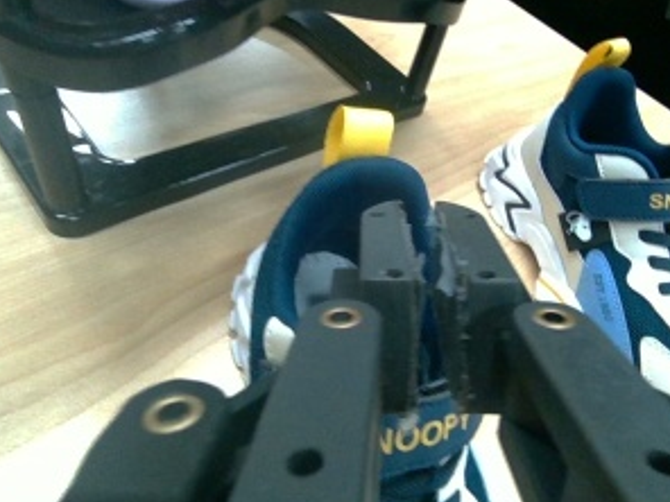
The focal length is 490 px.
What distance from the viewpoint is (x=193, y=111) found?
327 millimetres

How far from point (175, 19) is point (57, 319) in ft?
0.447

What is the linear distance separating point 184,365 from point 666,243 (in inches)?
9.32

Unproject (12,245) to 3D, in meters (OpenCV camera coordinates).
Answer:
(-0.149, -0.003, 0.243)

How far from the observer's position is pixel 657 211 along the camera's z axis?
220mm

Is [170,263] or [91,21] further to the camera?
[170,263]

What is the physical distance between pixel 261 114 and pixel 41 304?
0.180 meters

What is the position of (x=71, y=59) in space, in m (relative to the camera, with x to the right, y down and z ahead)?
(-0.091, -0.067, 0.180)

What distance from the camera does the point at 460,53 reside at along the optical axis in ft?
1.504

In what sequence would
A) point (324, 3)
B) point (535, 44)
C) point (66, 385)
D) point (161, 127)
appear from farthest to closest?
point (535, 44), point (161, 127), point (324, 3), point (66, 385)

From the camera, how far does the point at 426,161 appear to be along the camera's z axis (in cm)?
34.3

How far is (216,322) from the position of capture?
0.779 feet

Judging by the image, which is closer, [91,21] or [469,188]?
[91,21]

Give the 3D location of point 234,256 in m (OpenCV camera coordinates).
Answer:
(-0.052, 0.003, 0.263)

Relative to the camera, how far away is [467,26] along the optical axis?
0.500 metres

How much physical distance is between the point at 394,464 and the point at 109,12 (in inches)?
7.21

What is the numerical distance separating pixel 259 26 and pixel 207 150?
0.086m

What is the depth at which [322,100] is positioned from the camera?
14.33 inches

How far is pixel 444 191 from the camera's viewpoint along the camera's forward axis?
32.7 centimetres

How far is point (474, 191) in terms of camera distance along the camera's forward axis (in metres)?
0.334

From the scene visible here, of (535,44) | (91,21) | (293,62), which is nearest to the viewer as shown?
(91,21)

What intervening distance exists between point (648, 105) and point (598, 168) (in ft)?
1.066
